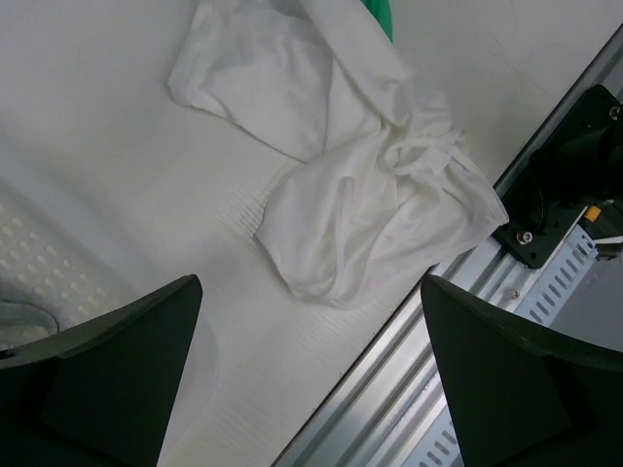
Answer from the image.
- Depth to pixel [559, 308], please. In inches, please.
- 14.6in.
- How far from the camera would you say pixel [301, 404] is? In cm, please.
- 31.8cm.
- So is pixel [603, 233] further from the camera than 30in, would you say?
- No.
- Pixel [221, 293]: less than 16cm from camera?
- No.
